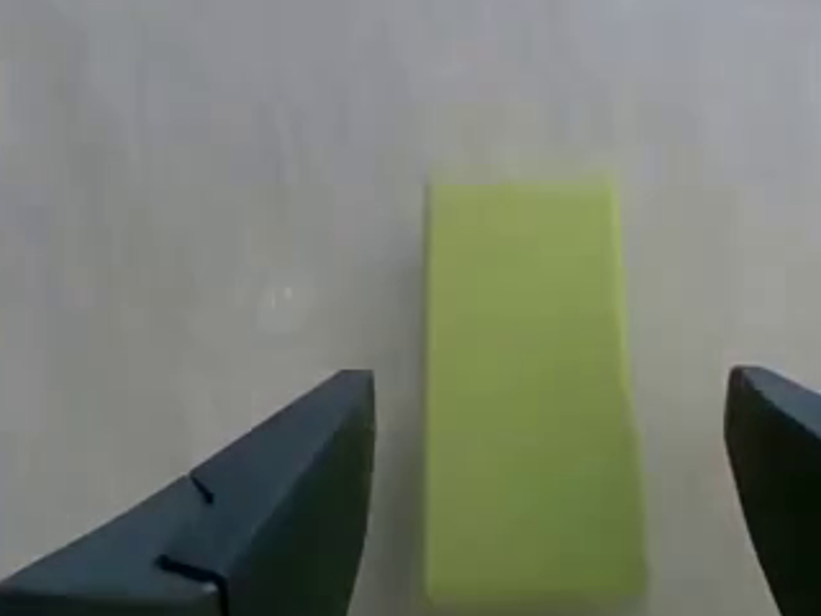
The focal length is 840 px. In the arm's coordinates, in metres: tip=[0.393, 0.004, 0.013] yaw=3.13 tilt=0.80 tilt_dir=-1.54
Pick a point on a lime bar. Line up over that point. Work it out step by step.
Lime bar: at (529, 386)
Spot straight below the gripper: (569, 437)
Error right in the picture ~ -0.006 m
Error up in the picture ~ 0.007 m
Picture right, in the arm's axes = (cos(yaw), sin(yaw)) = (cos(3.13), sin(3.13)) = (-1.000, 0.012)
Picture up, in the arm's axes = (-sin(yaw), cos(yaw)) = (-0.012, -1.000)
Move = error right * picture right + error up * picture up = -0.006 * (-1.000, 0.012) + 0.007 * (-0.012, -1.000) = (0.006, -0.007) m
Target = tip + move = (0.393, 0.004) + (0.006, -0.007) = (0.399, -0.003) m
Distance to move = sqrt(0.006**2 + (-0.007)**2) = 0.009 m
Already lined up (within 0.02 m)? 0.009 < 0.02, so yes
